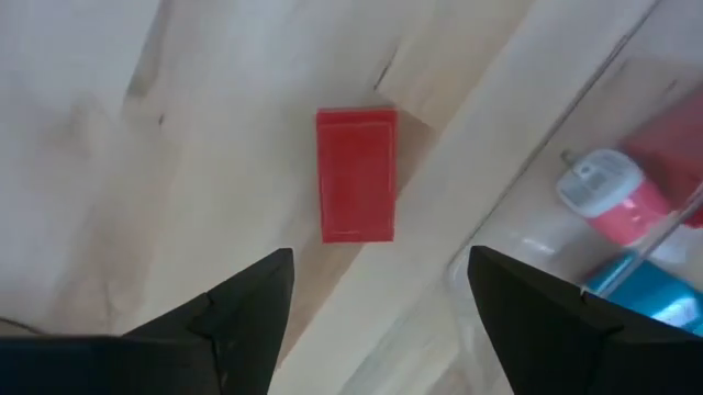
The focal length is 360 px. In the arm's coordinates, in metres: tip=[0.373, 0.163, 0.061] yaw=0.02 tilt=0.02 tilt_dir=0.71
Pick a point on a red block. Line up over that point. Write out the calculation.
Red block: at (356, 173)
Going straight down, the gripper lands at: (373, 196)
Gap right in the image ≈ -0.008 m
Gap up in the image ≈ 0.011 m
Image right, in the arm's axes = (cos(yaw), sin(yaw)) = (cos(0.02), sin(0.02)) = (1.000, 0.020)
Image up, in the arm's axes = (-sin(yaw), cos(yaw)) = (-0.020, 1.000)
Move = gap right · image right + gap up · image up = -0.008 · (1.000, 0.020) + 0.011 · (-0.020, 1.000) = (-0.008, 0.011) m
Target = tip + move = (0.373, 0.163) + (-0.008, 0.011) = (0.365, 0.174) m
Length of the move = √((-0.008)² + 0.011²) = 0.014 m
Already lined up (within 0.02 m)? 0.014 < 0.02, so yes
